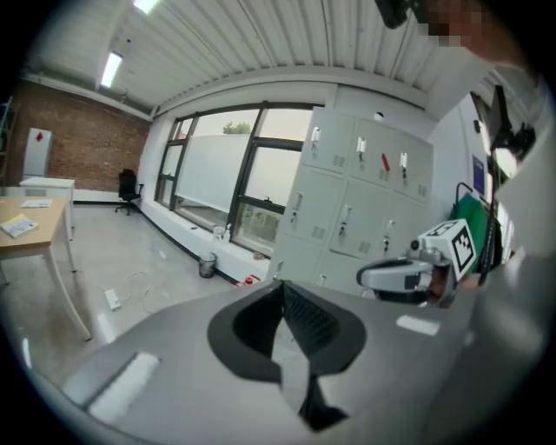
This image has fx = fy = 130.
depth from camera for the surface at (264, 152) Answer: about 1.65 m
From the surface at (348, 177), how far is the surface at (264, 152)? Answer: about 1.31 m
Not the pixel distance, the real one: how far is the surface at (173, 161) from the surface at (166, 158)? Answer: about 0.40 m
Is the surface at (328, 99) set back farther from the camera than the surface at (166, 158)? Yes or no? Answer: no
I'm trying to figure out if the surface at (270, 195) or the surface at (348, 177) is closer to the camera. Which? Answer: the surface at (348, 177)
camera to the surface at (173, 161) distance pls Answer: about 2.37 m
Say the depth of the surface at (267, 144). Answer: about 1.60 m
